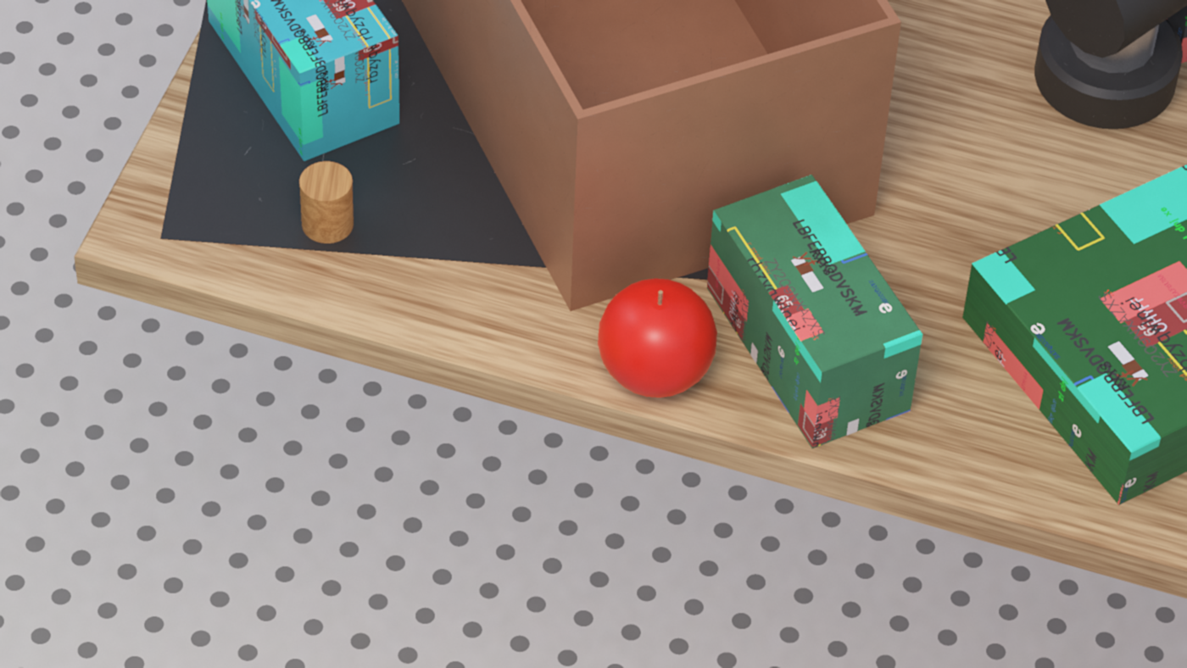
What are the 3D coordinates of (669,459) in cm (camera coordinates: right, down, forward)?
(6.5, 10.7, 312.6)

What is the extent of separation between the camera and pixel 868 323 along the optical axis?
81.69 inches

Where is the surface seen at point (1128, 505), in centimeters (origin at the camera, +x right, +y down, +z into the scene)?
(30.5, 9.8, 209.2)

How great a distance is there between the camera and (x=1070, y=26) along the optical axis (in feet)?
7.317

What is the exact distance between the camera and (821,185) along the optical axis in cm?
217.6

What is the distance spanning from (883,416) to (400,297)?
295 millimetres

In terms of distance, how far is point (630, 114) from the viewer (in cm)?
205.1

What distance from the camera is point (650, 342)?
208.4cm

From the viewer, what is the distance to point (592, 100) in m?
2.269

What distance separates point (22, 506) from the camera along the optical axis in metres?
3.076

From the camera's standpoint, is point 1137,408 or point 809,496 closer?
point 1137,408

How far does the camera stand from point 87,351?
318.0cm

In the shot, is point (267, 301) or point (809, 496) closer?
point (267, 301)

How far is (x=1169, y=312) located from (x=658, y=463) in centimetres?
105.4

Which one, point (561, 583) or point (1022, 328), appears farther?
point (561, 583)

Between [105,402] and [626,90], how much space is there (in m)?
0.998

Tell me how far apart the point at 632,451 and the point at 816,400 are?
1060 mm

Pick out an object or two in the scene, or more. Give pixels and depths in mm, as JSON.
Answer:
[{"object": "box", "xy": [813, 311], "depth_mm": 2079}]
